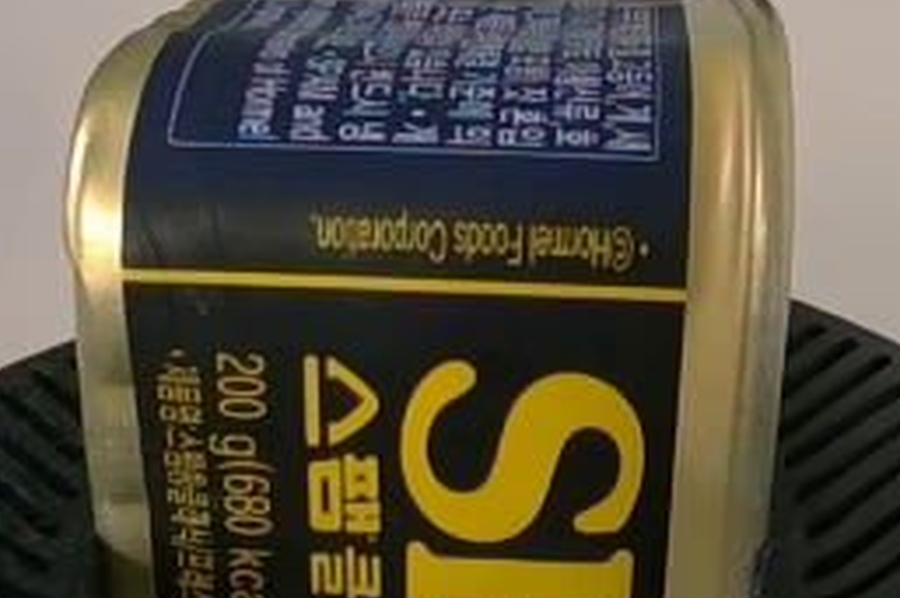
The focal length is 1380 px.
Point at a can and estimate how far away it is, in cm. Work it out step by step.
Pixel: (432, 260)
Opposite edges: (96, 515), (765, 515)
Size in the image = 765 − 96 = 669 px
Real size ≈ 4.4 cm
Depth = focal length × real size / size in the image = 1380 × 4.4 / 669 = 9.1 cm
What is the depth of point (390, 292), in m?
0.085
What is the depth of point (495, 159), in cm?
8.5
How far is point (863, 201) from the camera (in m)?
0.319
